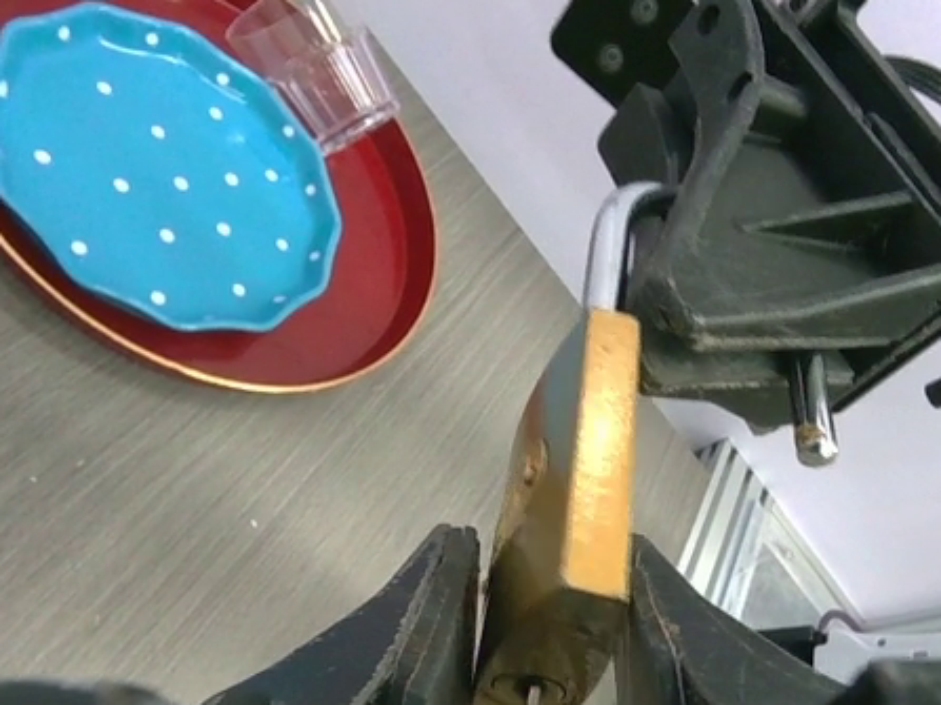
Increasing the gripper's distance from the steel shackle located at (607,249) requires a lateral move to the left.
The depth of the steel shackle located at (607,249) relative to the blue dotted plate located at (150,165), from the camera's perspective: closer.
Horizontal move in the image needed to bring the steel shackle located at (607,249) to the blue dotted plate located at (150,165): left.
